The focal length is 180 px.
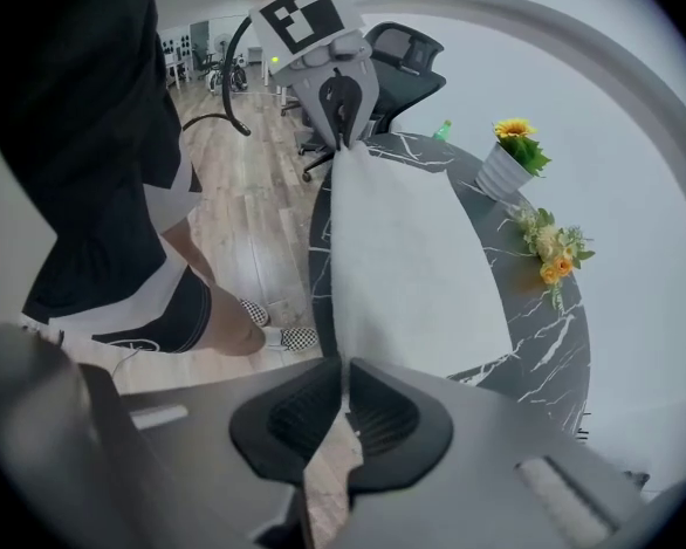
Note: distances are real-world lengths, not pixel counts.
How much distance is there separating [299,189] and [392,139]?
1.025 meters

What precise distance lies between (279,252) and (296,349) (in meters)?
0.522

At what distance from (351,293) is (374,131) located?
3.661 feet

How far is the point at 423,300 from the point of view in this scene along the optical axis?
15.4cm

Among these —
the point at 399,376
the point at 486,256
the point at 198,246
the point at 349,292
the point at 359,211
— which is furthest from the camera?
the point at 198,246

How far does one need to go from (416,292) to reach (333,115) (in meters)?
0.231

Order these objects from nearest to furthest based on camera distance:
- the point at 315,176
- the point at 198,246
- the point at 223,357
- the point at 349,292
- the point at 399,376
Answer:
1. the point at 399,376
2. the point at 349,292
3. the point at 223,357
4. the point at 198,246
5. the point at 315,176

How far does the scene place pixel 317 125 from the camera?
0.179 metres

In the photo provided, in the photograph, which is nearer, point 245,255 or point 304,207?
point 245,255

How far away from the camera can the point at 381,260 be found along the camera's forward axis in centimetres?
16.0

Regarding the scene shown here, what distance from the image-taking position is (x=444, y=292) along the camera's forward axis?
162mm

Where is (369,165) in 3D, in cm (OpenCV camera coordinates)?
(3.7, -15.6, 22.7)

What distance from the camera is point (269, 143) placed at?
1.381 m

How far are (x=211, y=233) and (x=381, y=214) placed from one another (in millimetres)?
1118

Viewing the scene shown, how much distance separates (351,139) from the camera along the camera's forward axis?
199mm

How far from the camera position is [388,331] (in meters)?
0.139

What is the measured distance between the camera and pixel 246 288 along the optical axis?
0.828 meters

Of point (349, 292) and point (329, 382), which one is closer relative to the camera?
point (329, 382)

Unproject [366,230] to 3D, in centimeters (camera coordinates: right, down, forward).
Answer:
(2.3, -4.4, 16.9)

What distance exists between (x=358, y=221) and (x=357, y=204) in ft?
0.088

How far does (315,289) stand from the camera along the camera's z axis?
0.471ft

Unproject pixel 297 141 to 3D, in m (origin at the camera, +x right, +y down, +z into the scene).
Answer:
(-0.439, -1.274, 1.427)

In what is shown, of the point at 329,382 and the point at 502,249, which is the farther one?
the point at 502,249
